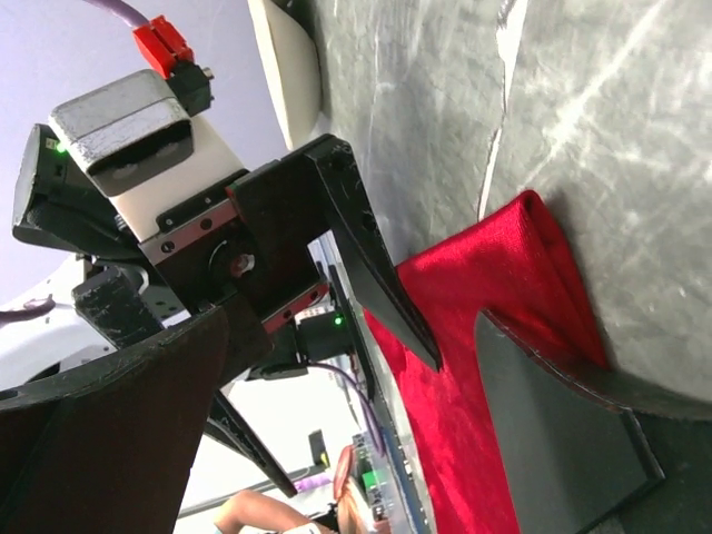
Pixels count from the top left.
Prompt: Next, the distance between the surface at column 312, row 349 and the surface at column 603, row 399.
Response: 52.1 cm

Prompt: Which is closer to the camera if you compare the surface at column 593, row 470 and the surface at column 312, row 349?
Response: the surface at column 593, row 470

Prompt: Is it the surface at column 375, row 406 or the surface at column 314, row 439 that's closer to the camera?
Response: the surface at column 375, row 406

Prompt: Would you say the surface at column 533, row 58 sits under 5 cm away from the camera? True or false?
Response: false

